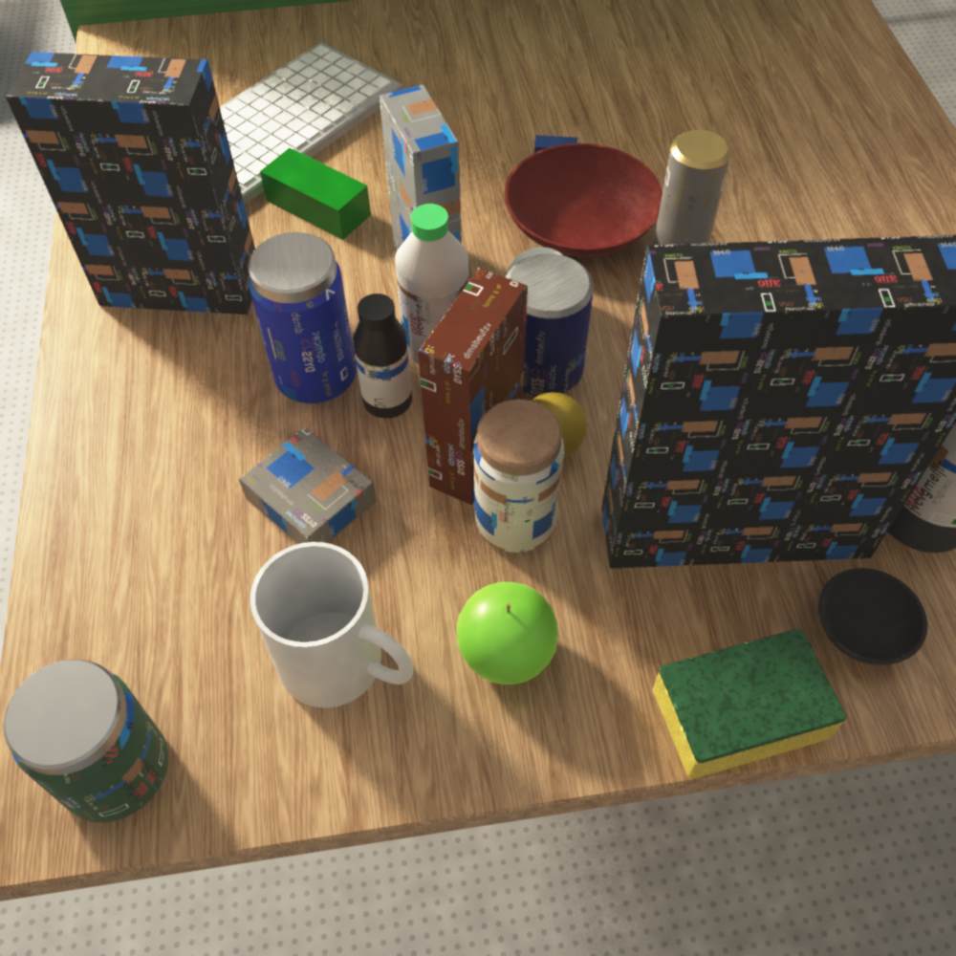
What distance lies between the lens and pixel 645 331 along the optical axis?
620mm

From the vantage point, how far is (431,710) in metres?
0.748

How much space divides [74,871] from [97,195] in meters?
0.537

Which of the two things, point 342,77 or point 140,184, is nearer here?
point 140,184

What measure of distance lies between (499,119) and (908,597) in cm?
68.2

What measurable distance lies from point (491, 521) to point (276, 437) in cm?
22.3

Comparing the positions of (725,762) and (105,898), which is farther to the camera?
(105,898)

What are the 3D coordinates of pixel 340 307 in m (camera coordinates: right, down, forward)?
(-0.113, -0.141, 0.839)

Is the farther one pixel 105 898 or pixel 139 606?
pixel 105 898

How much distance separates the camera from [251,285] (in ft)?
2.693

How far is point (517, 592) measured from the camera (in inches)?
28.74

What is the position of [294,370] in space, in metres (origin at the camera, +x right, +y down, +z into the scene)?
(-0.156, -0.092, 0.867)

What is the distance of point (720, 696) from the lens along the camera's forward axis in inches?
27.98

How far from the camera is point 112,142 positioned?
0.816 m

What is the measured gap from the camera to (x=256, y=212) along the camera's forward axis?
41.47 inches

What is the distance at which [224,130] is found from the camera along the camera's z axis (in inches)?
34.09

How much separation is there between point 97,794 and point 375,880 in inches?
29.92

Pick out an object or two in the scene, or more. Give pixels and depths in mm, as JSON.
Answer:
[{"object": "bottle", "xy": [428, 274], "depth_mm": 843}, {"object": "box", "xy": [470, 375], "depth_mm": 713}]
